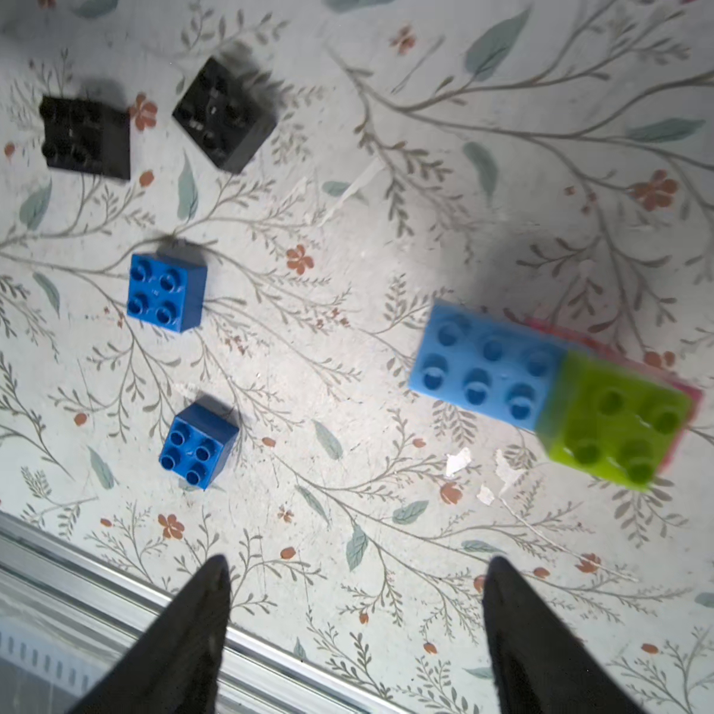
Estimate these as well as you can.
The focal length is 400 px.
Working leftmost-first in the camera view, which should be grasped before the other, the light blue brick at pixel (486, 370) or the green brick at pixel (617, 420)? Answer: the light blue brick
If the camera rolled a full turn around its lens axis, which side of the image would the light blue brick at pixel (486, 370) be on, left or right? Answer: right
